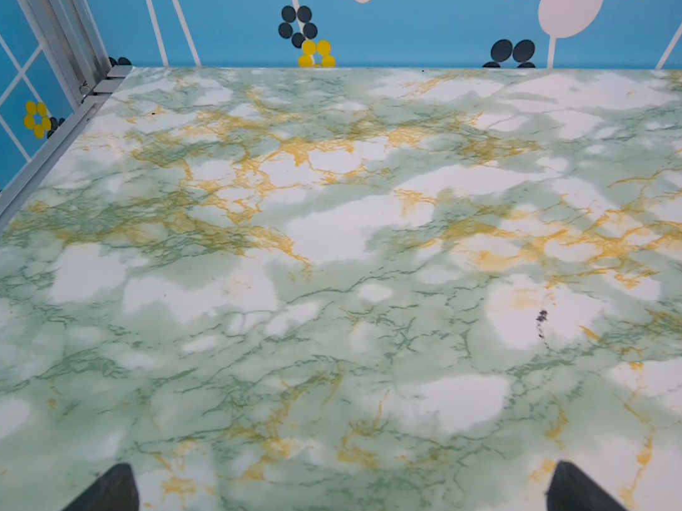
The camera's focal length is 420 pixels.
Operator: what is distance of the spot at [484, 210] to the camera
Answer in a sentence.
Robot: The range from the camera to the spot at [484, 210] is 26.8 cm.
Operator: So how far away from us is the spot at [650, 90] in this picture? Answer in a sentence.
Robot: In camera coordinates, the spot at [650, 90] has a depth of 35.2 cm.
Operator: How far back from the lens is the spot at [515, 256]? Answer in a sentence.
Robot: From the lens, the spot at [515, 256] is about 24.3 cm away.
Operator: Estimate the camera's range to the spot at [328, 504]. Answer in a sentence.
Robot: The spot at [328, 504] is at a depth of 16.7 cm.
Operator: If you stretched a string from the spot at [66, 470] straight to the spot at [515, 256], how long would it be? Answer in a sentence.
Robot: The spot at [66, 470] and the spot at [515, 256] sit about 24.0 cm from each other.
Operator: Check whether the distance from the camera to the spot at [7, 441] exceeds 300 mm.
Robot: nope
